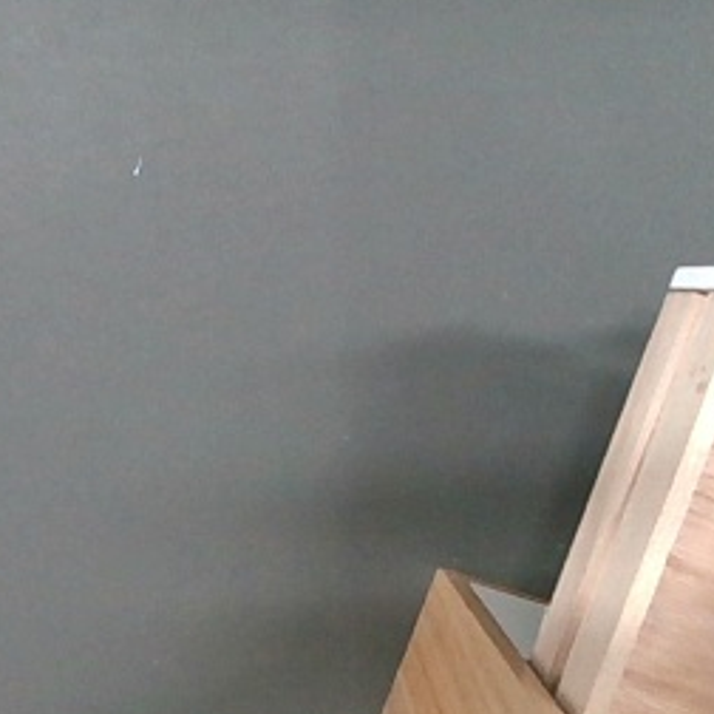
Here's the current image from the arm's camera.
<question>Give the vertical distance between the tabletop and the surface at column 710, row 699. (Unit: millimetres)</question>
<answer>~126 millimetres</answer>
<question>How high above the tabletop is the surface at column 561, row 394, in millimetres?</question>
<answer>~0 millimetres</answer>
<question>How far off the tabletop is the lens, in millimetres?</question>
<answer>~549 millimetres</answer>
